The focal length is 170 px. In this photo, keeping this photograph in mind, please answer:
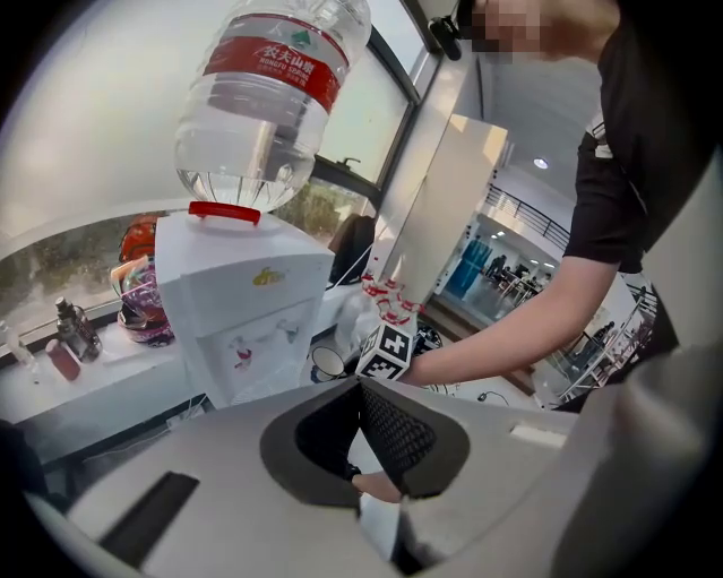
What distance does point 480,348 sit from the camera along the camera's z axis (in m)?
0.221

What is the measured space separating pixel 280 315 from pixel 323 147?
895 millimetres

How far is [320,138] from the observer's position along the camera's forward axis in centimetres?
23.0

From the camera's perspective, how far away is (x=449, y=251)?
1.111 metres

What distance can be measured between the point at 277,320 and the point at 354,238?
81.0cm

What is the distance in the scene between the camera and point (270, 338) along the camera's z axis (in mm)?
363

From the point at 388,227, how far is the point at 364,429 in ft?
4.569

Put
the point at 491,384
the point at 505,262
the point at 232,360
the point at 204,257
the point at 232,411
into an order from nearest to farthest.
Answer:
the point at 232,411 → the point at 204,257 → the point at 232,360 → the point at 491,384 → the point at 505,262

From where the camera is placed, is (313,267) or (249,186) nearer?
(249,186)

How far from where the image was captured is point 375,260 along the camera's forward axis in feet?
4.503

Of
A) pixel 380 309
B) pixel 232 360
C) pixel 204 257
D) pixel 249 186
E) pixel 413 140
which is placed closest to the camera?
pixel 204 257

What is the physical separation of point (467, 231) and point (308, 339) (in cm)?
125.7

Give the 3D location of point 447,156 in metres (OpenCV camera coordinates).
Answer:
(0.609, -0.938, 0.957)

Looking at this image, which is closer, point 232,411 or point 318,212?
point 232,411

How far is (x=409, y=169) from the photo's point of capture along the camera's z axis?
44.47 inches

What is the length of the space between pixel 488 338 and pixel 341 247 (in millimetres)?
967

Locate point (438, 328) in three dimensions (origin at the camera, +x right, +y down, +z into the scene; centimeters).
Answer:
(91.2, 46.9, 189.6)

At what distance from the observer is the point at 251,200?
0.211 meters

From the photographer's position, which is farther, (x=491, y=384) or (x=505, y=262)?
(x=505, y=262)

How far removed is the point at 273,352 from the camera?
394 mm

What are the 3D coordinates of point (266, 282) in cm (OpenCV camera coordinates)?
(-14.4, -1.1, 23.9)

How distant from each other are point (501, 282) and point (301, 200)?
20.238 feet

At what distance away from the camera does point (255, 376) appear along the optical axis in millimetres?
377
